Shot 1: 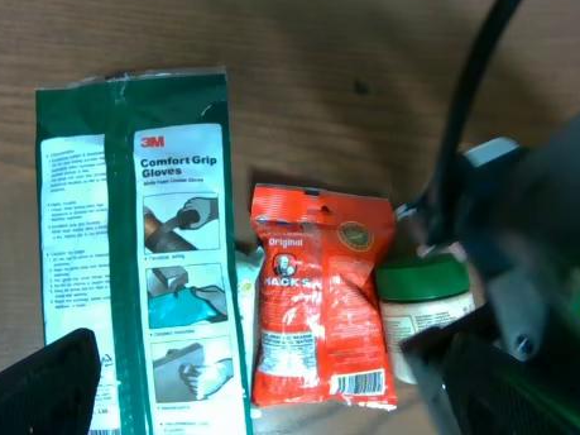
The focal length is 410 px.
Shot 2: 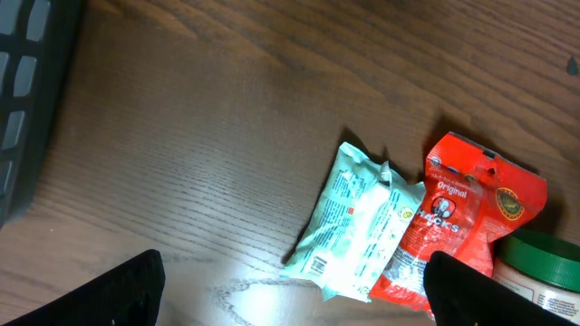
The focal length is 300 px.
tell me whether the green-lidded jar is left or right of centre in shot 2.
right
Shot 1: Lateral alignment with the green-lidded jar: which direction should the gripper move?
right
